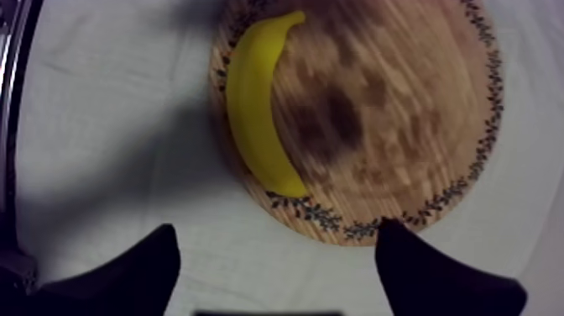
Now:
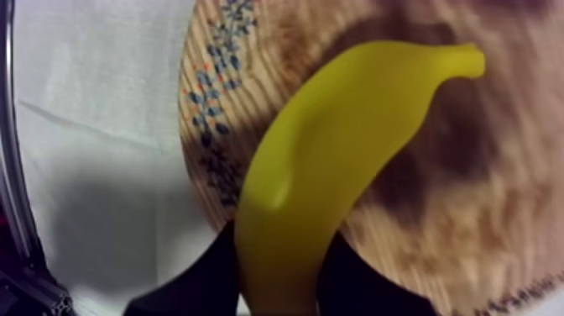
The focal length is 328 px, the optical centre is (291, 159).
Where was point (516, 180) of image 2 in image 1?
[415, 109]
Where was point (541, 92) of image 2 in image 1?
[417, 55]
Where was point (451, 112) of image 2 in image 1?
[367, 71]
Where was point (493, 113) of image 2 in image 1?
[392, 69]
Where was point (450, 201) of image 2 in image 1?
[377, 127]
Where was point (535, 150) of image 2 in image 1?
[421, 89]
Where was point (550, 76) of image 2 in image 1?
[421, 45]
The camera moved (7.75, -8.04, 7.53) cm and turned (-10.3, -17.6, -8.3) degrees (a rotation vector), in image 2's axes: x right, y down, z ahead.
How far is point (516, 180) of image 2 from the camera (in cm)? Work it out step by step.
In image 1: (415, 109)
Lens distortion: too large to triangulate
Estimated depth ≈ 14.9 cm
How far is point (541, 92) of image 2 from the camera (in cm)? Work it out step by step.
In image 1: (417, 55)
Lens distortion: too large to triangulate
Estimated depth ≈ 12.8 cm
